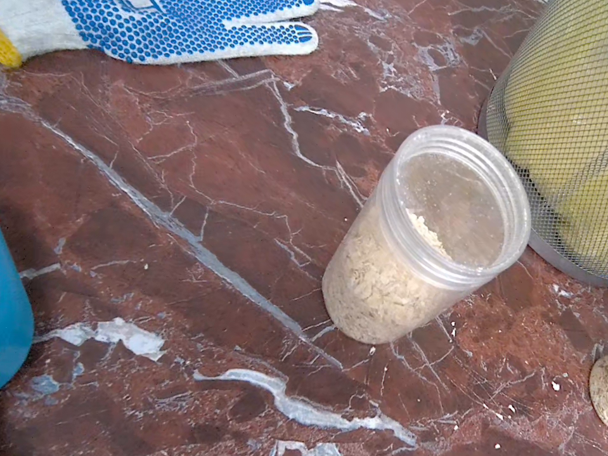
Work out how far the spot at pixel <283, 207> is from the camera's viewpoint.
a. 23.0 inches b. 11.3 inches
b

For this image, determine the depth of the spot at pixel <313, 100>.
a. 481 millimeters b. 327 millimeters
b

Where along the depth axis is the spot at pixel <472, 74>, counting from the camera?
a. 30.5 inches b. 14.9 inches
b

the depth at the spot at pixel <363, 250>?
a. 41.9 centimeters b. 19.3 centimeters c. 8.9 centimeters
b

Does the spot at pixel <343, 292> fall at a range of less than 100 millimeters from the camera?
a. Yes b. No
b

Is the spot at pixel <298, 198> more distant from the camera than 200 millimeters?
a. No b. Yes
b

